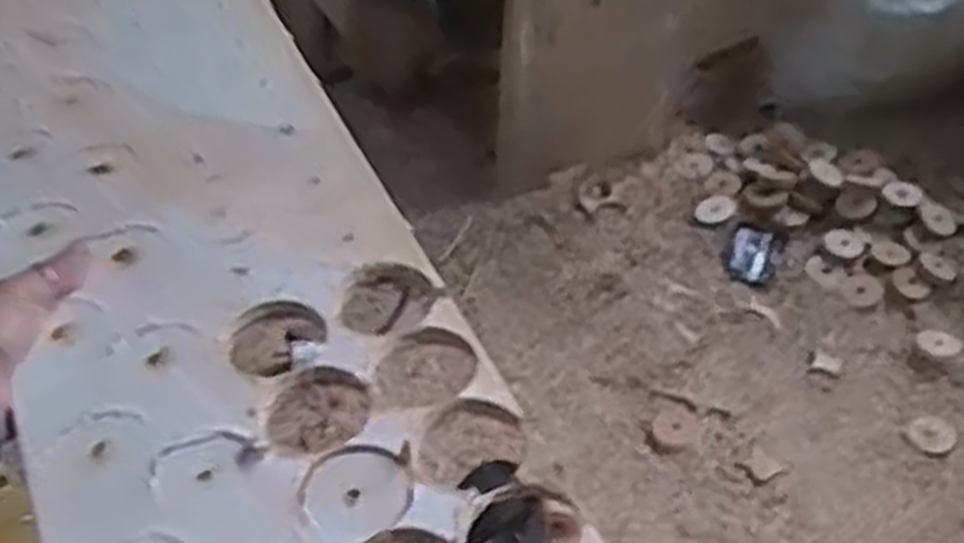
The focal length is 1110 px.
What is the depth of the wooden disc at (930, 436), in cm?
124.7
